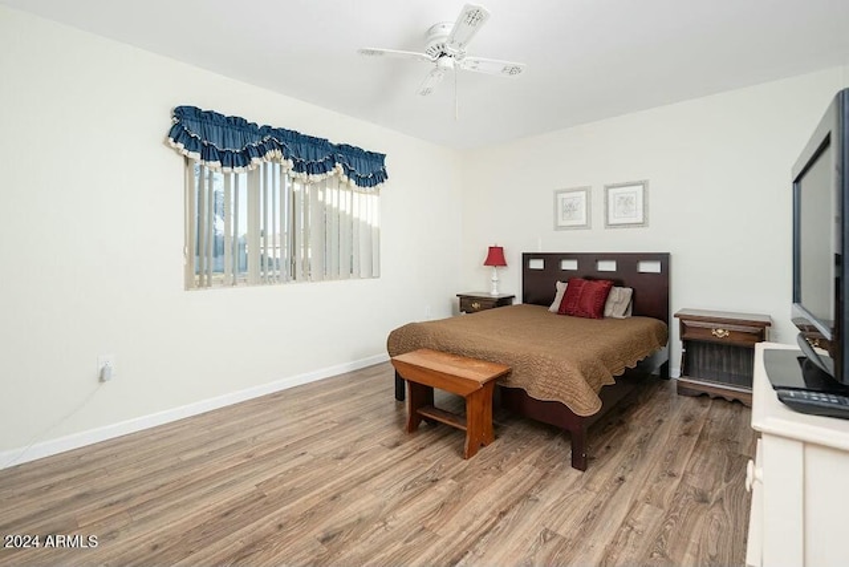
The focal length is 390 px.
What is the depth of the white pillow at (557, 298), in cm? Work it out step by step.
Endpoints: (562, 281), (552, 312)
Real size ≈ 33.3 cm
Size in the image = sqrt((562 - 552)^2 + (312 - 281)^2) = 33 px
Depth = focal length * real size / size in the image = 390 * 33.3 / 33 = 393.5 cm
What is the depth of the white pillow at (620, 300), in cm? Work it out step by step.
Endpoints: (618, 286), (618, 318)
Real size ≈ 30.1 cm
Size in the image = 318 - 286 = 32 px
Depth = focal length * real size / size in the image = 390 * 30.1 / 32 = 366.8 cm
